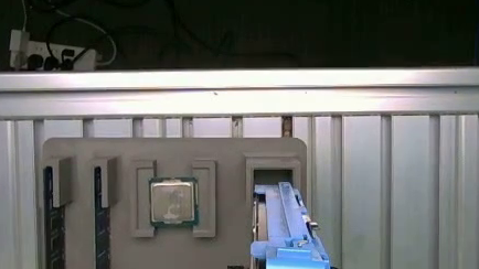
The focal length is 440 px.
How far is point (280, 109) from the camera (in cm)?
35.1
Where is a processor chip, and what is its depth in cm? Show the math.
Pixel: (172, 194)
Edges: (172, 179), (174, 225)
Apparent span = √((174 - 172)² + (225 - 179)²) = 46 px
Real span ≈ 3.5 cm
Distance from the camera = focal length · real span / apparent span = 440 · 3.5 / 46 = 33.5 cm
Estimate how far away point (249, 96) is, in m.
0.35
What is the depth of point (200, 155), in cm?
34.1
